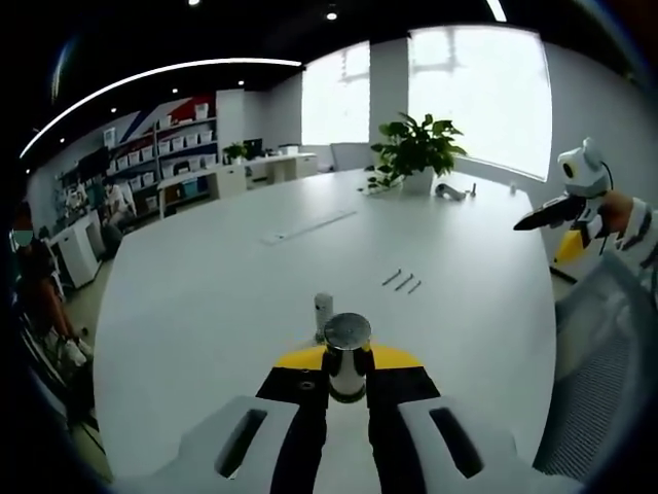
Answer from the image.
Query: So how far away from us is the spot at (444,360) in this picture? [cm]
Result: 21.0 cm
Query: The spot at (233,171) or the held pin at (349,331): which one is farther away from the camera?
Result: The spot at (233,171)
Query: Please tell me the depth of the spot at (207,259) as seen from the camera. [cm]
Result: 40.1 cm
